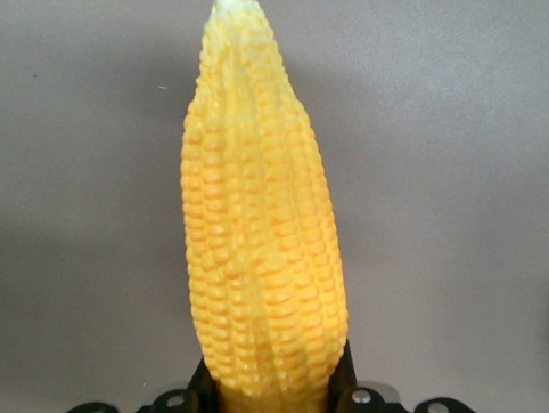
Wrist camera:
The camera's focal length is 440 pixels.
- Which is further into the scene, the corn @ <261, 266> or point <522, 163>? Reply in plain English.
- The farther one is point <522, 163>.
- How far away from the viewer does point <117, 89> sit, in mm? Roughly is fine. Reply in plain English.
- The camera is 276 millimeters from point <117, 89>.
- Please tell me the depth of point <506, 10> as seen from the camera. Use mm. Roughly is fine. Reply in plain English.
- Roughly 234 millimeters from the viewpoint.
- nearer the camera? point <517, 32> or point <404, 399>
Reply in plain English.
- That would be point <517, 32>.
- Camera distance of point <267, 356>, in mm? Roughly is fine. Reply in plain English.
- Depth: 124 millimeters.
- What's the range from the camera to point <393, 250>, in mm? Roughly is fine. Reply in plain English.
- Its depth is about 283 millimeters.
